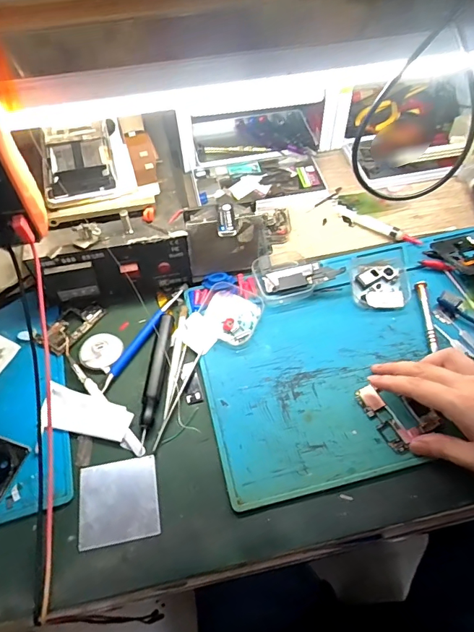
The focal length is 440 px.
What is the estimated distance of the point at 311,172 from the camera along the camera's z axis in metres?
0.622

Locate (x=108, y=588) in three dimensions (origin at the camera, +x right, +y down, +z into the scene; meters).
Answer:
(-0.103, 0.218, 0.352)

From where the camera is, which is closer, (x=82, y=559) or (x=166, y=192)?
(x=82, y=559)

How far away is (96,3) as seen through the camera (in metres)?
0.276

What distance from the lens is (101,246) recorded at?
1.423 ft

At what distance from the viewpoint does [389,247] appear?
0.538 m

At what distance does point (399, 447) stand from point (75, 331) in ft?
1.145

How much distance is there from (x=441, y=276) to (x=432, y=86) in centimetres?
37.6

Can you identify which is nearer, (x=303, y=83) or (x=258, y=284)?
(x=258, y=284)

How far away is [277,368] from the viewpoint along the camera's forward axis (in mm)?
452

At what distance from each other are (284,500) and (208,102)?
0.537 metres

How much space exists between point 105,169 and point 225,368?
244 millimetres

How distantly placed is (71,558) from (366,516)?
0.246m

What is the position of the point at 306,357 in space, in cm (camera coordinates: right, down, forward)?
(7.2, 4.3, 45.6)

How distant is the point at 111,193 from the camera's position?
44.3 centimetres

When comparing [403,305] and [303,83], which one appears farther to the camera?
[303,83]

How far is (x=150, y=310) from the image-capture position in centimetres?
50.3

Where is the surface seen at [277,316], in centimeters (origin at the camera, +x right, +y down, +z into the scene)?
(4.4, 0.1, 47.9)

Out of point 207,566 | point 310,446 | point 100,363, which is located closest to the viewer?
point 207,566

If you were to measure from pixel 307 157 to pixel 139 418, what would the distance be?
439 millimetres

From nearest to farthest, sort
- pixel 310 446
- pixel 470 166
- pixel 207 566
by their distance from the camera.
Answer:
1. pixel 207 566
2. pixel 310 446
3. pixel 470 166

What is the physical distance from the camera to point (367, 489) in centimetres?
38.1

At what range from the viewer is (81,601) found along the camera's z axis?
13.62 inches
